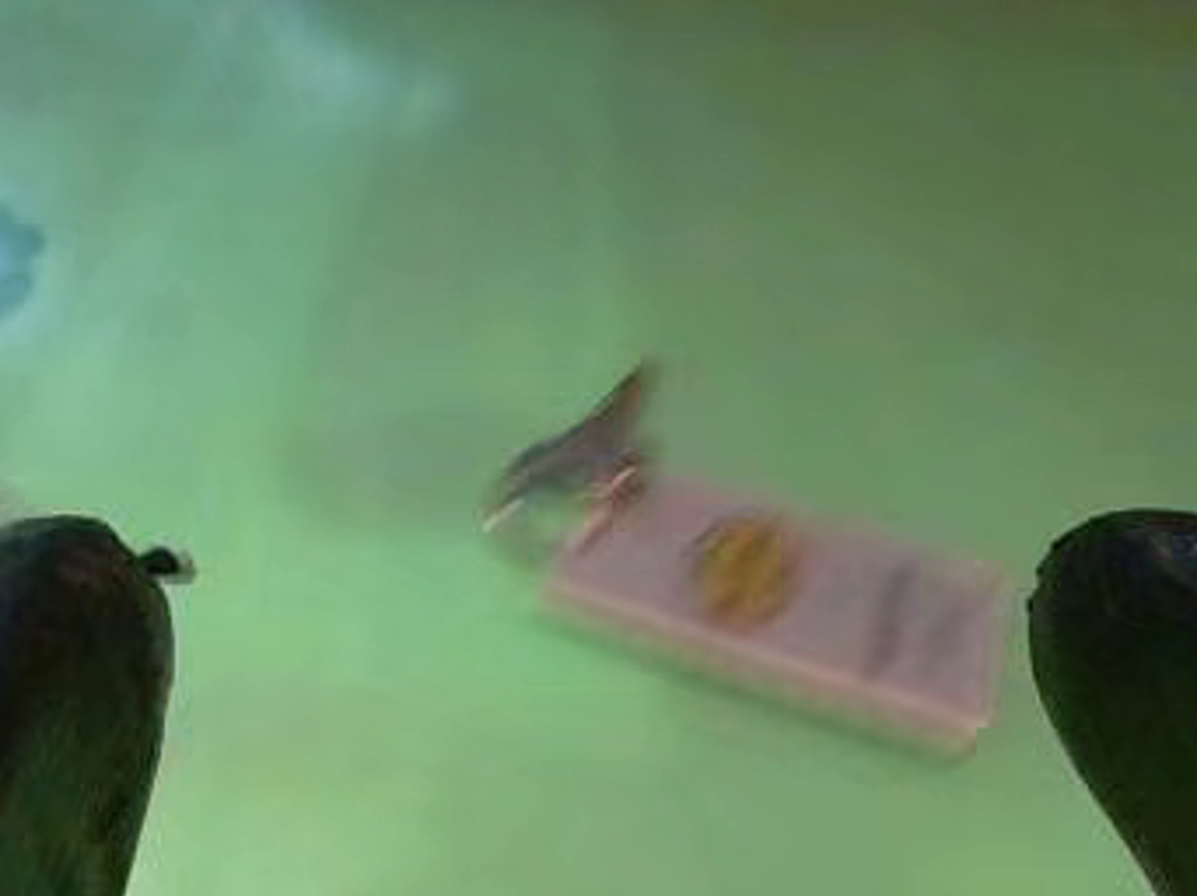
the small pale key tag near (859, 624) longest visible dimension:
8.4 cm
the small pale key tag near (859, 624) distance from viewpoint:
26.8 cm
